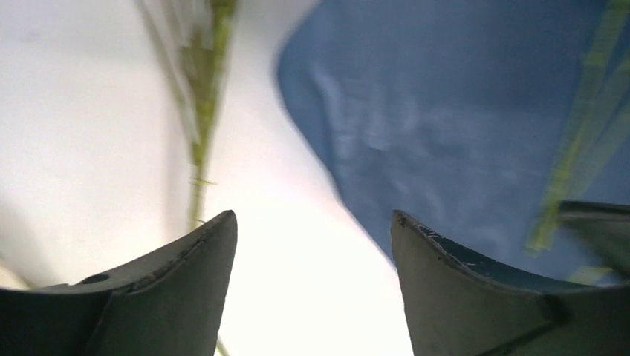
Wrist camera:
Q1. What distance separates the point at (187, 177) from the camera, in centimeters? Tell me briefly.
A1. Along the camera's viewing axis, the point at (187, 177) is 22.7cm out.

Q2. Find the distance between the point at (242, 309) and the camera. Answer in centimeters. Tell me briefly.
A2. The point at (242, 309) has a depth from the camera of 27.8cm.

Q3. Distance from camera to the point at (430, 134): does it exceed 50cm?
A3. no

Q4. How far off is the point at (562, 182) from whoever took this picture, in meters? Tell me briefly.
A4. The distance between the lens and the point at (562, 182) is 0.358m.

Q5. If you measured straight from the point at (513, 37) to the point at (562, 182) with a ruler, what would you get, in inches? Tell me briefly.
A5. distance from the point at (513, 37) to the point at (562, 182) is roughly 7.3in

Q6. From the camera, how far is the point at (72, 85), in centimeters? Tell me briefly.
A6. Along the camera's viewing axis, the point at (72, 85) is 18.9cm out.

